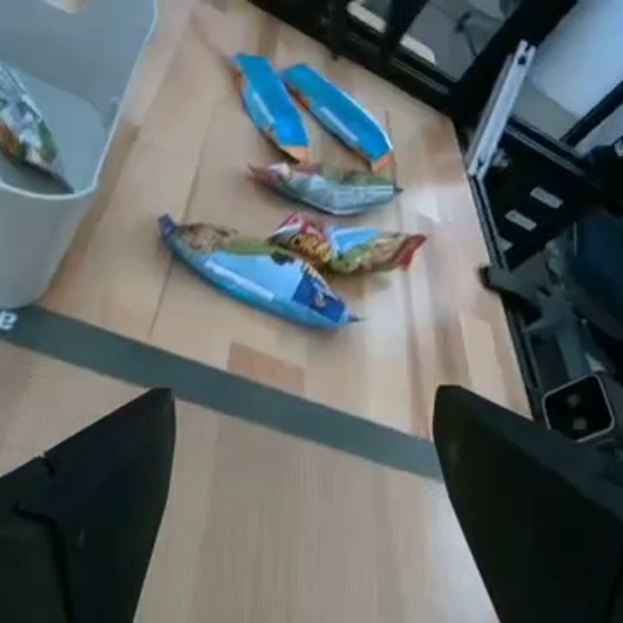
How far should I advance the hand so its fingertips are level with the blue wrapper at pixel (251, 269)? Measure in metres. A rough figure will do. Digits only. 0.21
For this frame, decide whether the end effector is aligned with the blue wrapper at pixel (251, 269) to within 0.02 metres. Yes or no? No
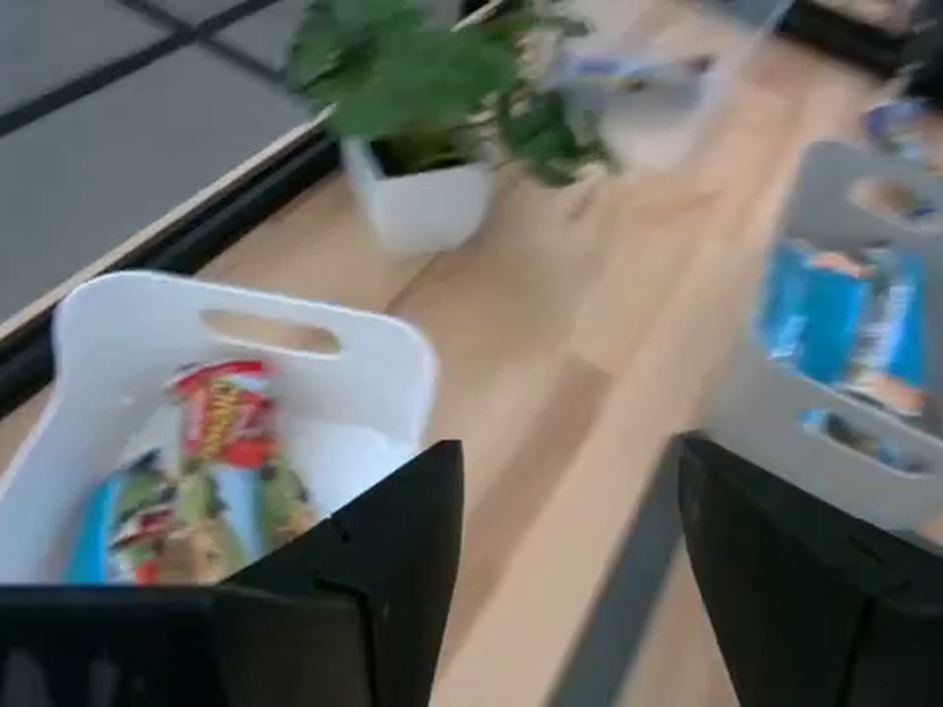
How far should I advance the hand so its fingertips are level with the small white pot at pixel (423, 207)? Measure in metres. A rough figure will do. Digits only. 0.25
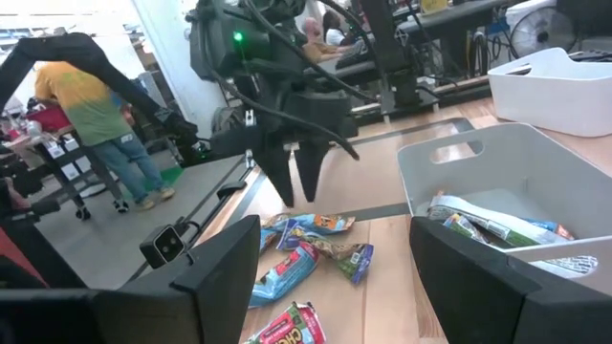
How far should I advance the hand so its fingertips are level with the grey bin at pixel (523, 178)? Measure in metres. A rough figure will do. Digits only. 0.23
